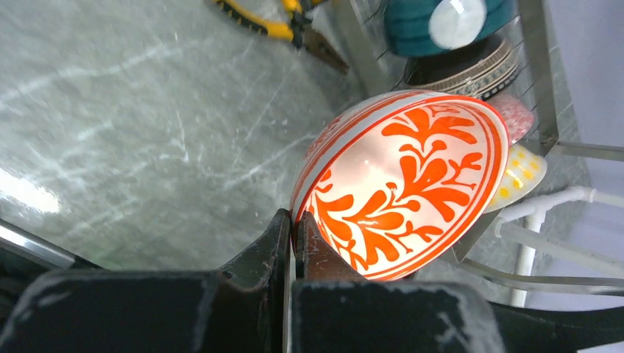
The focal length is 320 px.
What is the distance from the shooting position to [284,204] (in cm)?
35.7

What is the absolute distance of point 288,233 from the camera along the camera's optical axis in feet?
0.384

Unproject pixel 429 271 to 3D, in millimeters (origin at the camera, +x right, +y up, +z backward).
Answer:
(197, -155, -527)

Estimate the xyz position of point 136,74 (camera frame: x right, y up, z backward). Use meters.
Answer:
(-0.143, 0.085, -0.259)

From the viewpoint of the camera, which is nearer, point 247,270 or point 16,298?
point 247,270

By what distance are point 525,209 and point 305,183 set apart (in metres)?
0.635

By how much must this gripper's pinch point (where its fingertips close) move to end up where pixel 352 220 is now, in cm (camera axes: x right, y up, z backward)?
(3.1, -0.8, -4.3)

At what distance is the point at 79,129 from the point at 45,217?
0.075 meters

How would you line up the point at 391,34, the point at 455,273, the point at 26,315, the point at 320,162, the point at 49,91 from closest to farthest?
the point at 26,315 < the point at 320,162 < the point at 49,91 < the point at 391,34 < the point at 455,273

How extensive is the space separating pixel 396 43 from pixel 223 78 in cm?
16.3

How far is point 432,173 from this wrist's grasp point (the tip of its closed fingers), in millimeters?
85

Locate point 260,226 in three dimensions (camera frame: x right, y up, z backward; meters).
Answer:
(-0.056, -0.052, -0.347)

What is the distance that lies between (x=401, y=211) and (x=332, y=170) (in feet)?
0.172

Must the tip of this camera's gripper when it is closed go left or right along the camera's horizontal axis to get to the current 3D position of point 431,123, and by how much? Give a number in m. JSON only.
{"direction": "right", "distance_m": 0.068}

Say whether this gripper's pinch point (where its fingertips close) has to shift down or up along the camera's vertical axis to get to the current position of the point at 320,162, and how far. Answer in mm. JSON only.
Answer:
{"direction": "up", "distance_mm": 24}

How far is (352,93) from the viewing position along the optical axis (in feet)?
1.223

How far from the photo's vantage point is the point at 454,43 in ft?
0.849

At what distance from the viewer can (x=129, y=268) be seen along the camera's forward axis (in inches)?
11.31

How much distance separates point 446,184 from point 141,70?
0.249 metres

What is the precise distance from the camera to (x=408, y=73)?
327 mm

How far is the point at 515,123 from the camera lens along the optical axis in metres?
0.312

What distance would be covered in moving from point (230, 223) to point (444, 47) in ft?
0.846

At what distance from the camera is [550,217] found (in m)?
0.730

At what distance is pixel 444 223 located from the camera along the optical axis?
7.30 inches

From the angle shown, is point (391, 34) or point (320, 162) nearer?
point (320, 162)

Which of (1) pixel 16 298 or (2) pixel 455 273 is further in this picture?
(2) pixel 455 273

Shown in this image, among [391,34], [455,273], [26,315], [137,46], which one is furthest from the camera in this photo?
[455,273]
